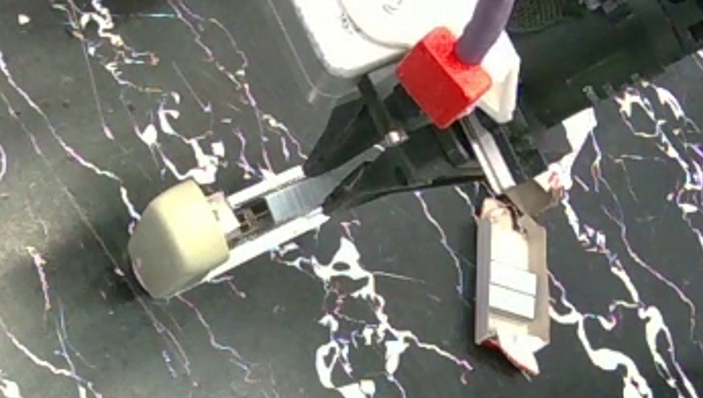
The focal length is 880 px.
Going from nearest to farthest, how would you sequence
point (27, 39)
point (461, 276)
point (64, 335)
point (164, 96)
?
point (64, 335) → point (27, 39) → point (164, 96) → point (461, 276)

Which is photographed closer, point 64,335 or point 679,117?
point 64,335

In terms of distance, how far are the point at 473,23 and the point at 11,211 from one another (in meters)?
0.236

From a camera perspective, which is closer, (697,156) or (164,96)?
(164,96)

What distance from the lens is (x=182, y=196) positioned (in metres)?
0.272

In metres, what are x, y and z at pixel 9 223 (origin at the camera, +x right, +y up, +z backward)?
(-0.142, -0.009, -0.352)

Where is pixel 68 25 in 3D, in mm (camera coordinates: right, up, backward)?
(-128, 78, -393)

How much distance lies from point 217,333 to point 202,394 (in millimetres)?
29

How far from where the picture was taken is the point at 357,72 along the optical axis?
0.713 feet

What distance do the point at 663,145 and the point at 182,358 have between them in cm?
35.5

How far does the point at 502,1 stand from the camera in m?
0.183

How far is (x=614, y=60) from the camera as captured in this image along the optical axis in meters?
0.283

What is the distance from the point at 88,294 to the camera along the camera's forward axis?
361 mm

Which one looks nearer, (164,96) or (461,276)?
(164,96)

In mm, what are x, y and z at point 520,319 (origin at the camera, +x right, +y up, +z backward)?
(87, -64, -475)

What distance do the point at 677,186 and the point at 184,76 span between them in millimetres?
330

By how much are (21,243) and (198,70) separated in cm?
12.3

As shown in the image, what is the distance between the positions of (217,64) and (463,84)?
251mm

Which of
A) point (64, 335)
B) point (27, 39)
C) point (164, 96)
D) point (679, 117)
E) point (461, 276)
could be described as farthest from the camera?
point (679, 117)

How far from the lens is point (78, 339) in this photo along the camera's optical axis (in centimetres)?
35.2

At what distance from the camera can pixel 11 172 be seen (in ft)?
1.176

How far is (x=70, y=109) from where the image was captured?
38.2 cm

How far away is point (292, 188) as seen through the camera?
0.387 meters
